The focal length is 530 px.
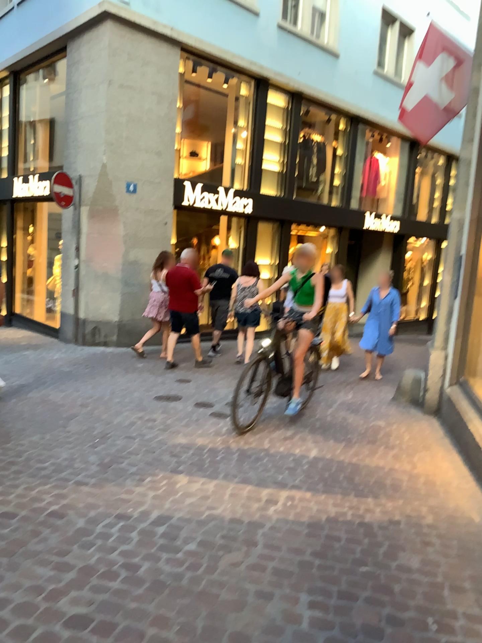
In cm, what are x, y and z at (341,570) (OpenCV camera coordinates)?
(48, 121, 252)

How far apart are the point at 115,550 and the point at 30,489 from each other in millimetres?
877

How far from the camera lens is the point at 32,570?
7.59 feet

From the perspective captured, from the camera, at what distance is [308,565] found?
255cm

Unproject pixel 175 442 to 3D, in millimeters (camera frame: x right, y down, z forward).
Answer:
(-514, 1021, 4273)

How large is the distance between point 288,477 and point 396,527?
88 cm

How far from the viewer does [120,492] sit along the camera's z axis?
321cm

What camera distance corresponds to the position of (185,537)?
2717 millimetres

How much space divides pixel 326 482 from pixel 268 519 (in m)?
0.80

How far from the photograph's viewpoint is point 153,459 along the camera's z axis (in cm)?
382

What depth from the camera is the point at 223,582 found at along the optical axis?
2.34 meters

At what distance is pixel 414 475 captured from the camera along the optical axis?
396 centimetres

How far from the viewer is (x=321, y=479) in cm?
371

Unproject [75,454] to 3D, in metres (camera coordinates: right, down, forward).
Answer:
(-1.16, 0.99, 3.76)

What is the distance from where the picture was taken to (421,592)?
93.5 inches
